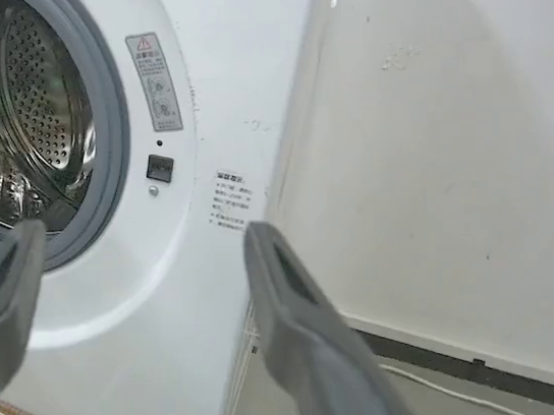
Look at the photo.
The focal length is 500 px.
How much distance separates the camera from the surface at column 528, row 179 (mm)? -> ~910 millimetres.
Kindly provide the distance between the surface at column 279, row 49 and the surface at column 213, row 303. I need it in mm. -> ~216 millimetres.
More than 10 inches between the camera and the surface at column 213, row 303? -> Yes.
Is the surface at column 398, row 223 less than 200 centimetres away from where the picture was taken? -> Yes.
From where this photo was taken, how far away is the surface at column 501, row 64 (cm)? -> ~85.1 centimetres.
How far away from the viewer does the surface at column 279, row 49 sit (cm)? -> ~36.0 centimetres.
